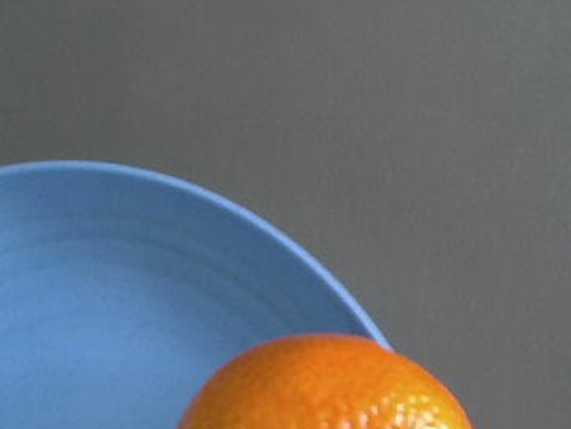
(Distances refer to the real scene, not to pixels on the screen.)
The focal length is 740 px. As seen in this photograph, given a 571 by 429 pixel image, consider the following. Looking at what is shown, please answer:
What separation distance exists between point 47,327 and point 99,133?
6.6 cm

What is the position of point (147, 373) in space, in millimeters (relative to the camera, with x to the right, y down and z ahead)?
(-44, 50, 235)

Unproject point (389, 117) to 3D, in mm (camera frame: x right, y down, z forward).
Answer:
(33, -31, 236)

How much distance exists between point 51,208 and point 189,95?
2.28 inches

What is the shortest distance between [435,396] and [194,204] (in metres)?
0.10

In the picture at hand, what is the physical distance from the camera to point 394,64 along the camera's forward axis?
0.24 meters

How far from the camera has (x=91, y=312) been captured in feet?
0.78

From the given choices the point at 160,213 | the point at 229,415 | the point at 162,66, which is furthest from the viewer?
the point at 162,66

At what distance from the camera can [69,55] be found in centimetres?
25.1

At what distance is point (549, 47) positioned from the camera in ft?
0.76

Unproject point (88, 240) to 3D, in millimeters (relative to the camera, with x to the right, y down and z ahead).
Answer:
(-62, 8, 233)

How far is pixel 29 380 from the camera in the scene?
0.24m

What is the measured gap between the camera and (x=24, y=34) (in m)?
0.25

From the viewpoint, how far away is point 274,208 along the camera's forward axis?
23.8 cm

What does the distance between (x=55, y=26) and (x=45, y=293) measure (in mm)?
92

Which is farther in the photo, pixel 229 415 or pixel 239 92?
pixel 239 92

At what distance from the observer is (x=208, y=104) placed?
243 millimetres

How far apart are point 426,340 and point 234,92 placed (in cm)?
10.0

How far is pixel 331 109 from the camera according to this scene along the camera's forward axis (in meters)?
0.24

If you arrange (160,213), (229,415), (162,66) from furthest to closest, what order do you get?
(162,66)
(160,213)
(229,415)

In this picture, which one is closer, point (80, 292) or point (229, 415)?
point (229, 415)

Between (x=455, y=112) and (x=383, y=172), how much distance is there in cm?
2.9
